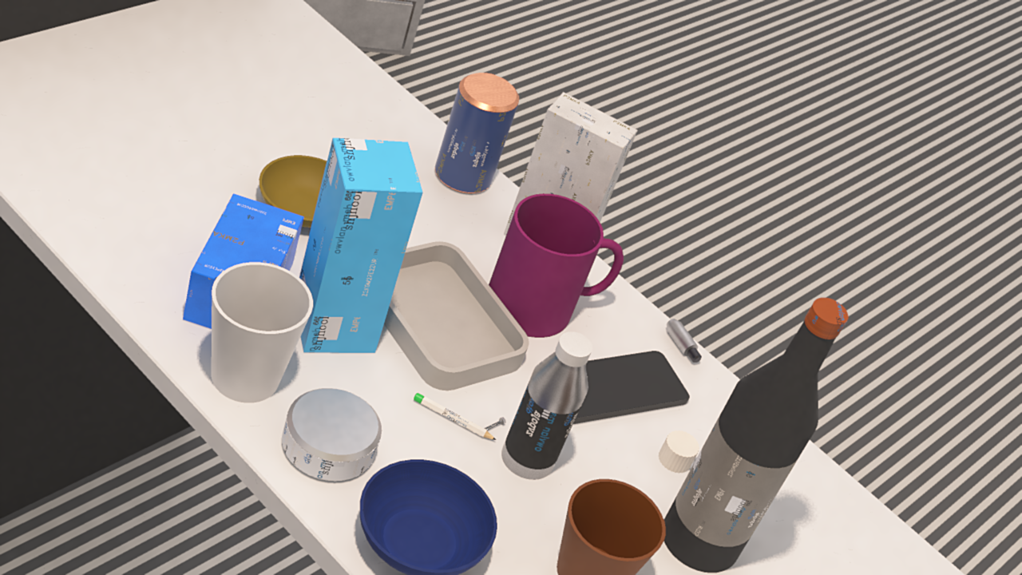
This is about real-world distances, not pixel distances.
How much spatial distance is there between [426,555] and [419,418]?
6.29 inches

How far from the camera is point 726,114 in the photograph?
11.716ft

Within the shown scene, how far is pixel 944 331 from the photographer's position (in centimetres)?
319.5

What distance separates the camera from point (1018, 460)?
296.1 cm

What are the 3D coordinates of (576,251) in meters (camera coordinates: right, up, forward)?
(0.067, 0.036, 1.558)

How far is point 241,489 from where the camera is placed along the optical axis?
7.920ft

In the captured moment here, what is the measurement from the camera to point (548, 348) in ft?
5.040

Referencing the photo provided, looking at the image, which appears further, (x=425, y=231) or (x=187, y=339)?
(x=425, y=231)

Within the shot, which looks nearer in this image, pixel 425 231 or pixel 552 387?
pixel 552 387

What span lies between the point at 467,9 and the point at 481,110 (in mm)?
2055

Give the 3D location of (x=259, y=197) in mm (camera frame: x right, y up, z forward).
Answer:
(-261, 93, 1585)

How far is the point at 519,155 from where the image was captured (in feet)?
10.638

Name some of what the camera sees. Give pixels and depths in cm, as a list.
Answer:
- bottle (548, 409): 134.0 cm
- can (331, 434): 133.3 cm

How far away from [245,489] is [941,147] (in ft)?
6.814

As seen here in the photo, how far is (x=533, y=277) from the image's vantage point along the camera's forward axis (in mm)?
1490

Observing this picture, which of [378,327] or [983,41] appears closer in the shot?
[378,327]

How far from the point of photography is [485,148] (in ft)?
5.362

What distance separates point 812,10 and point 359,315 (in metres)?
2.889
